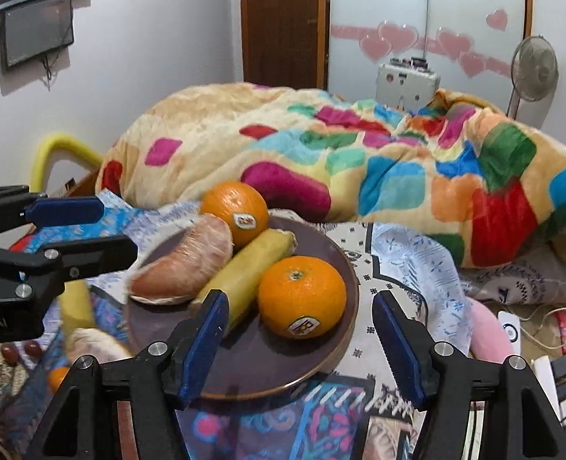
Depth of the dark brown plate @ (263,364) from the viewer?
16.9 cm.
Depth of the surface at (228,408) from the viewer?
15.0 cm.
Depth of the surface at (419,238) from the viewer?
31.5 cm.
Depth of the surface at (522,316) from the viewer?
36.2 cm.
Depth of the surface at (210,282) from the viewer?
19.7 cm.
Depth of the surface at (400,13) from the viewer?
125.0 cm.
